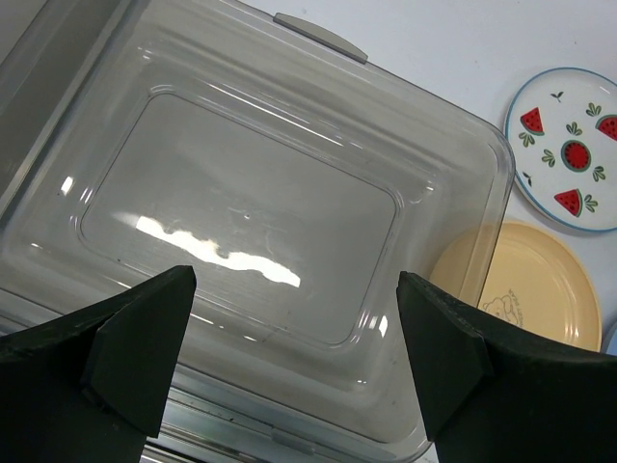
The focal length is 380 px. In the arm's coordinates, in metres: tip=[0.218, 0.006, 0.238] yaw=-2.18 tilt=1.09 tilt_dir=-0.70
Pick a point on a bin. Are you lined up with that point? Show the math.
Bin: at (270, 212)
Spot straight below the gripper: (263, 297)
Offset right in the image ≈ 0.005 m
Offset up in the image ≈ 0.086 m
Image right, in the arm's axes = (cos(yaw), sin(yaw)) = (cos(-2.18), sin(-2.18)) = (-0.572, -0.820)
Image up, in the arm's axes = (-sin(yaw), cos(yaw)) = (0.820, -0.572)
Move = offset right × image right + offset up × image up = 0.005 × (-0.572, -0.820) + 0.086 × (0.820, -0.572) = (0.068, -0.053) m
Goal = tip + move = (0.218, 0.006) + (0.068, -0.053) = (0.286, -0.047) m
Distance to move = √(0.068² + (-0.053)²) = 0.086 m
Lined up (within 0.02 m)? 0.086 ≥ 0.02, so no
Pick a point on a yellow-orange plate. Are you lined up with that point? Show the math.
Yellow-orange plate: at (521, 289)
Spot straight below the gripper: (263, 297)
Offset right in the image ≈ 0.284 m
Offset up in the image ≈ 0.012 m
Image right, in the arm's axes = (cos(yaw), sin(yaw)) = (cos(-2.18), sin(-2.18)) = (-0.572, -0.820)
Image up, in the arm's axes = (-sin(yaw), cos(yaw)) = (0.820, -0.572)
Move = offset right × image right + offset up × image up = 0.284 × (-0.572, -0.820) + 0.012 × (0.820, -0.572) = (-0.153, -0.240) m
Goal = tip + move = (0.218, 0.006) + (-0.153, -0.240) = (0.065, -0.234) m
Distance to move = √((-0.153)² + (-0.240)²) = 0.285 m
Lined up (within 0.02 m)? 0.285 ≥ 0.02, so no
